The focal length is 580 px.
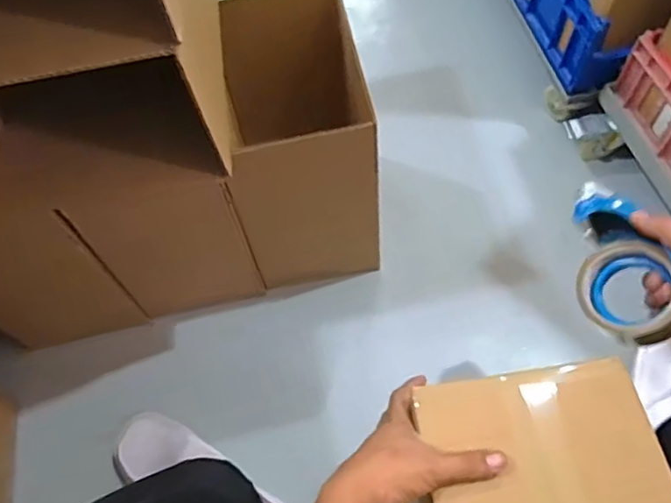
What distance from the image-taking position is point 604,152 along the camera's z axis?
108.3 cm

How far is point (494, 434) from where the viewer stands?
1.695ft

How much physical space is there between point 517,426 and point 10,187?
25.39 inches

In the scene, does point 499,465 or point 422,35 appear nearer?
point 499,465

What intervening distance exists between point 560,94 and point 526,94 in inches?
2.53

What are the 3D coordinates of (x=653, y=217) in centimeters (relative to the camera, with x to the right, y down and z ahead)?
(29.6, -3.2, 54.1)

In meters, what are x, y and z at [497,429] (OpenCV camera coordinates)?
(0.142, 0.155, 0.517)

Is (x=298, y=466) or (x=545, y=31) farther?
(x=545, y=31)

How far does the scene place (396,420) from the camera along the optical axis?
551 mm

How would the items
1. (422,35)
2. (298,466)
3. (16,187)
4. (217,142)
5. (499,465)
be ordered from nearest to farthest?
(499,465) → (217,142) → (16,187) → (298,466) → (422,35)

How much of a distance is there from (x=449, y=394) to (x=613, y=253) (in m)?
0.213

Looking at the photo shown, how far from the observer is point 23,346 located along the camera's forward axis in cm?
93.1

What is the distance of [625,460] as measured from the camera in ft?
1.633

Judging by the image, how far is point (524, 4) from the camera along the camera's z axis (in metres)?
1.165

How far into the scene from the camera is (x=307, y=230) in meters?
0.874

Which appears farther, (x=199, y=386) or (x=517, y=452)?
(x=199, y=386)

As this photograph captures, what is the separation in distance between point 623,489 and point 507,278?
1.686 ft

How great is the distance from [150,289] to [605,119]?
32.85 inches

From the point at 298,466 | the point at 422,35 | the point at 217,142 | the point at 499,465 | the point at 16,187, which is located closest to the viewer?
the point at 499,465

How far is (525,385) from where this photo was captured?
0.525 meters

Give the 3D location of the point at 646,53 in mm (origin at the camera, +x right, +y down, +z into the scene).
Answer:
(498, -318, 918)

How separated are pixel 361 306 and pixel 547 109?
1.779 feet

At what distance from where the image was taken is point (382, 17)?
54.25 inches
